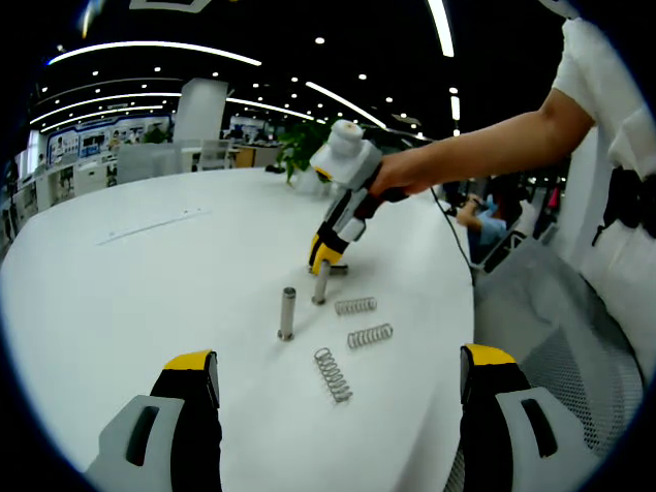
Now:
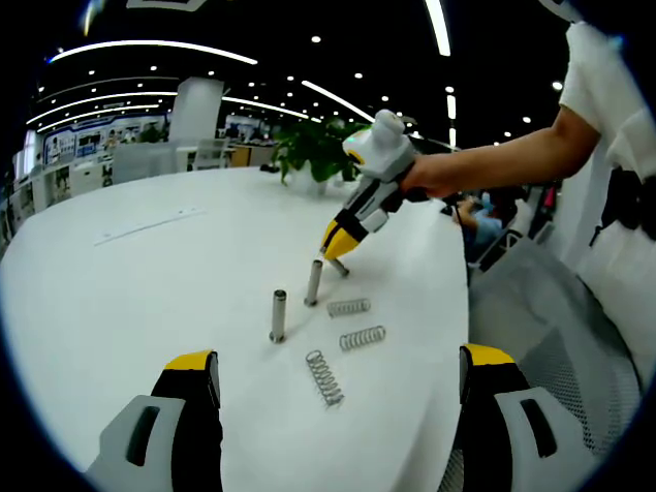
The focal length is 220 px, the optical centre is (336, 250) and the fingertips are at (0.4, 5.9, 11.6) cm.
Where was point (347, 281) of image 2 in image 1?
[354, 280]
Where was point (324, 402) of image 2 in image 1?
[333, 400]
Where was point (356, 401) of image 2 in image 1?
[363, 399]
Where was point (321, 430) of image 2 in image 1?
[328, 428]
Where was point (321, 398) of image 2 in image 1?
[330, 395]
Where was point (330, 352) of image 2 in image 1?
[337, 350]
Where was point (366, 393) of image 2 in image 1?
[373, 391]
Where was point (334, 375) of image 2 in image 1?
[342, 373]
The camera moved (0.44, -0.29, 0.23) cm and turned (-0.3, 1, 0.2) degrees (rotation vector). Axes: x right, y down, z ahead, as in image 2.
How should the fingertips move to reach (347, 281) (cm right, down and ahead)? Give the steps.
In image 1: (354, 280)
Lens distortion: small
Without the rotation = (354, 280) rotated by (0.3, -1, -0.2) degrees = (350, 279)
Shift in x = 350 - 347 = 3 px, too small to triangulate
Estimated depth ~ 32.9 cm
Right of the camera = (x - centre x) * depth / focal length = (347 - 336) * 32.9 / 220 = 1.6 cm
Down from the camera = (y - centre y) * depth / focal length = (281 - 250) * 32.9 / 220 = 4.6 cm
Offset = (right, down, depth) - fingertips = (1.6, 4.6, 32.9) - (0.4, 5.9, 11.6) = (1.2, -1.3, 21.3) cm
If I closed now, would that point be between the fingertips? no
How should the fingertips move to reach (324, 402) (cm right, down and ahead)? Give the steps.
In image 1: (333, 400)
Lens distortion: too large to triangulate
Estimated depth ~ 15.2 cm
Right of the camera ~ -1.0 cm
Down from the camera ~ 12.7 cm
Offset = (right, down, depth) - fingertips = (-1.0, 12.7, 15.2) - (0.4, 5.9, 11.6) = (-1.4, 6.8, 3.6) cm
If I closed now, would that point be between the fingertips? no
